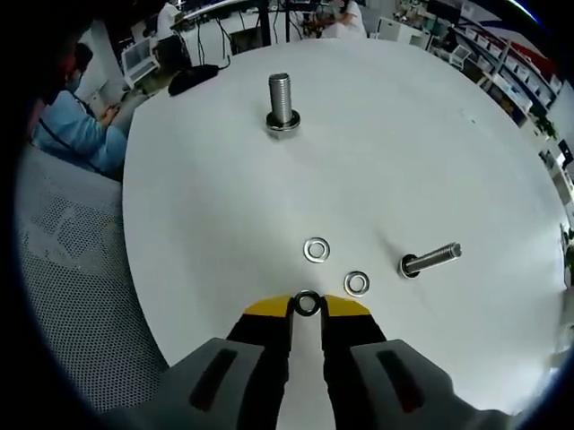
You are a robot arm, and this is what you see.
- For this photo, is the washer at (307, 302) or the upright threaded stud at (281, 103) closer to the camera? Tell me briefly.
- Closer: the washer
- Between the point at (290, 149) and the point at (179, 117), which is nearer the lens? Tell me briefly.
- Closer: the point at (290, 149)
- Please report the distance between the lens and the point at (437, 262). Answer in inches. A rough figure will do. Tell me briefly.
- 3 in or so.
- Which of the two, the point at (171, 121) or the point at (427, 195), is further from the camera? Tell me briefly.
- That's the point at (171, 121).
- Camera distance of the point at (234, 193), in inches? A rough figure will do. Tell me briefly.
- The depth is 6 in.
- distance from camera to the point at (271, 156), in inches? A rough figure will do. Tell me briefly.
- Maybe 7 in.
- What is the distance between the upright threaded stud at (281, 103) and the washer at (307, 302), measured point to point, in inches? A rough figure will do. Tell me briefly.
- 7 in
